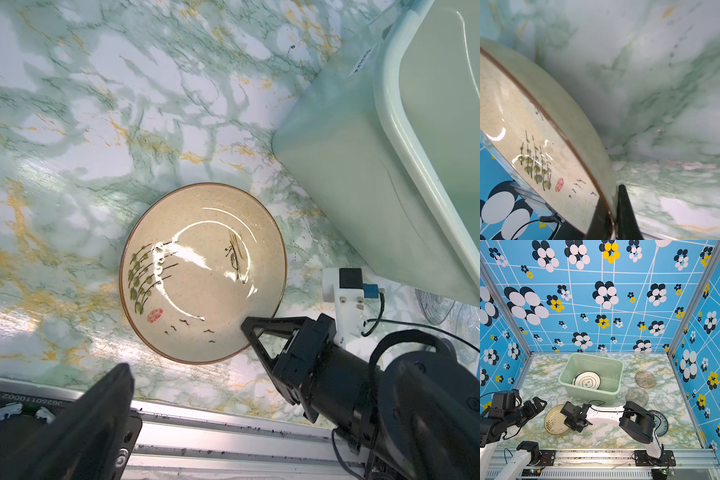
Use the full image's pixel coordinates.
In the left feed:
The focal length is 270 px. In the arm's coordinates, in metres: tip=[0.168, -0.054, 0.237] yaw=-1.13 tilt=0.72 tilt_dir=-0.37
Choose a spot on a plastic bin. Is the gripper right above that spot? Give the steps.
Plastic bin: at (380, 174)
Spot straight below the gripper: (146, 278)
Offset right in the image ≈ 0.174 m
Offset up in the image ≈ 0.095 m
Image right, in the arm's axes = (cos(yaw), sin(yaw)) = (cos(-1.13), sin(-1.13)) = (0.427, -0.904)
Image up, in the arm's axes = (-sin(yaw), cos(yaw)) = (0.904, 0.427)
Move = offset right × image right + offset up × image up = 0.174 × (0.427, -0.904) + 0.095 × (0.904, 0.427) = (0.160, -0.117) m
New position = tip + move = (0.168, -0.054) + (0.160, -0.117) = (0.328, -0.171) m
Distance to move = √(0.160² + (-0.117)²) = 0.198 m
Lined up (within 0.02 m)? 0.198 ≥ 0.02, so no
